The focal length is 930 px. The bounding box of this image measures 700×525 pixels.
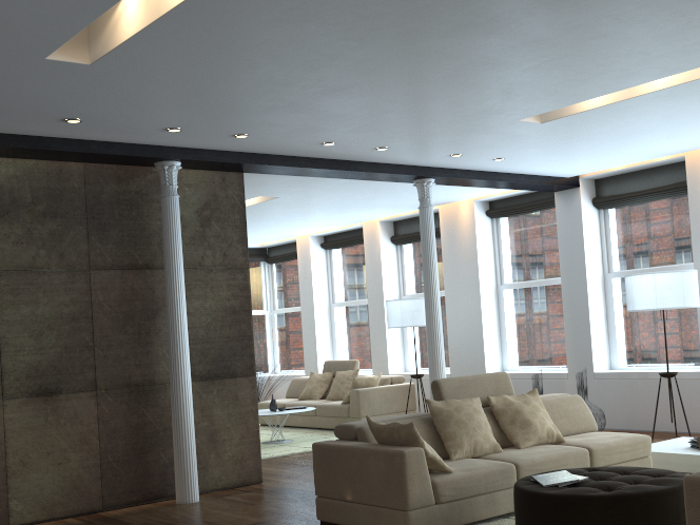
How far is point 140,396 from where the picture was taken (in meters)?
7.99

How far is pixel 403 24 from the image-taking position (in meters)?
5.16

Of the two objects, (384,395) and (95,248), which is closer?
(95,248)

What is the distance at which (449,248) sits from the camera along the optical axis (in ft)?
42.5

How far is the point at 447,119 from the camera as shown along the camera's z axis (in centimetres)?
756

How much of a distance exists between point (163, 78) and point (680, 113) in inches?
173

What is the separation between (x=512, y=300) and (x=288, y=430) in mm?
3640

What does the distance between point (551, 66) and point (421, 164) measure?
3.44 meters

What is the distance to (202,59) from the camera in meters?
5.58

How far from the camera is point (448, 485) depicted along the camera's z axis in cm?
591

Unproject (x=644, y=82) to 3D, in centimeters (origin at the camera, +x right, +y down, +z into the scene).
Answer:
(213, -130, 675)

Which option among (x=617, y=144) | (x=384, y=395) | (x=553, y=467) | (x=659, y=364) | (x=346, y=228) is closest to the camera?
(x=553, y=467)

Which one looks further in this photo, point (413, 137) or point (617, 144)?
point (617, 144)

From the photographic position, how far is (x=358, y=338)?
15.2 m

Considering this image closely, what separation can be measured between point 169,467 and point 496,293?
596 centimetres

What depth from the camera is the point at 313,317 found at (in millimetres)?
15578

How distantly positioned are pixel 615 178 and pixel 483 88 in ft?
16.4

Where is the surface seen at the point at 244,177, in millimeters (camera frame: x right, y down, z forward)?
(-1083, -867, 9659)

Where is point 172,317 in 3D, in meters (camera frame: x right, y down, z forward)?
(-1.50, 0.47, 7.95)

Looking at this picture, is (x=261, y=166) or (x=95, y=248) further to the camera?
(x=261, y=166)

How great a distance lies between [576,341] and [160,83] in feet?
22.4

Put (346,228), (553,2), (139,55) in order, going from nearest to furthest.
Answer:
(553,2)
(139,55)
(346,228)

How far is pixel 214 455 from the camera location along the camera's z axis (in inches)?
329
